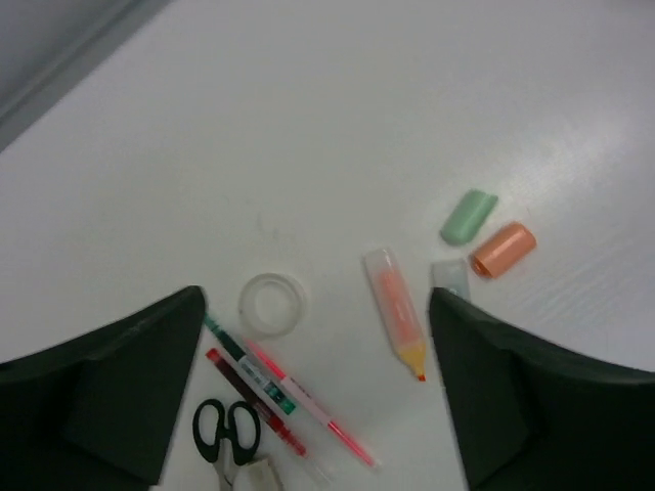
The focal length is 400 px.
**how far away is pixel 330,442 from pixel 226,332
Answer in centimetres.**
Straight line: 12.0cm.

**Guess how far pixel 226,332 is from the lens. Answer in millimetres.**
Roughly 329mm.

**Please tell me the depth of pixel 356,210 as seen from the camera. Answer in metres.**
The camera is 0.314m from pixel 356,210.

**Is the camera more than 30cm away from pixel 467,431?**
no

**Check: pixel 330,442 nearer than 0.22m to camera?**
no

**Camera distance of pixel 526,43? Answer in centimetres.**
29.4cm, roughly.

